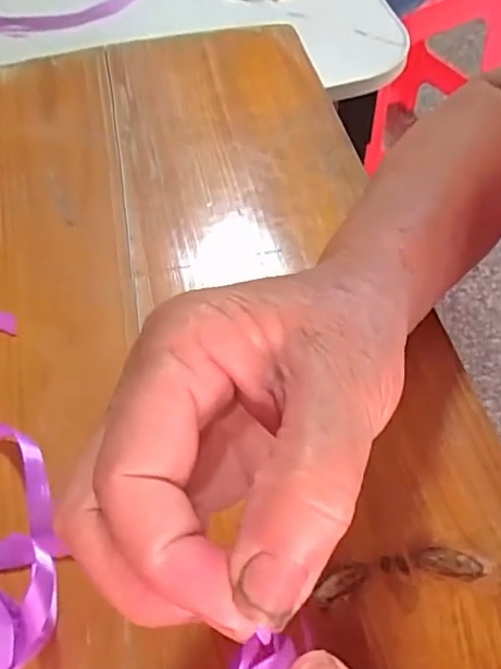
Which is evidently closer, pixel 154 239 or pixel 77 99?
pixel 154 239

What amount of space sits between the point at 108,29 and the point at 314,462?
57.0 cm

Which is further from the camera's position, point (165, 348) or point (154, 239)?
point (154, 239)

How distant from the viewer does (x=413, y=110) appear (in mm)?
1592

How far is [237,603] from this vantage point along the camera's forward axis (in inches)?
4.97

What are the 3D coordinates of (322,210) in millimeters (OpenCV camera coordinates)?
(41, -72, 354)

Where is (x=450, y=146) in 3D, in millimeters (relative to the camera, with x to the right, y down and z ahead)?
(95, -89, 293)

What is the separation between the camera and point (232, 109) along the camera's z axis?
39.9cm

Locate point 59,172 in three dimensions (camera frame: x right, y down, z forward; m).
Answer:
(-0.120, -0.101, 0.378)

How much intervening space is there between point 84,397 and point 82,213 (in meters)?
0.123

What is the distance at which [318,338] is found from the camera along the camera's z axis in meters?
0.156

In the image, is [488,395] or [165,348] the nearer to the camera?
[165,348]

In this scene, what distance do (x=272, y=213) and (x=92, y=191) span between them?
11.0cm

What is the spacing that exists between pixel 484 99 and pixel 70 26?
1.375ft

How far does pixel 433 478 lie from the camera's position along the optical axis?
0.857ft

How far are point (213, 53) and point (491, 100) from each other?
21.3 cm

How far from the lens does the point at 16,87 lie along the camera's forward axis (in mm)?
419

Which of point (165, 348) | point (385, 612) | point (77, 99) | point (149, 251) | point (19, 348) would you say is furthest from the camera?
point (77, 99)

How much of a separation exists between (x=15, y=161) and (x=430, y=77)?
1410mm

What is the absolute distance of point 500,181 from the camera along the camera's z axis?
289mm

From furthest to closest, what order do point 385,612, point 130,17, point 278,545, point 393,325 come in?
point 130,17 → point 385,612 → point 393,325 → point 278,545

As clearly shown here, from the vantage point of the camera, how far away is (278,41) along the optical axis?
448 millimetres

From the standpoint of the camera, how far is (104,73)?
0.420 m
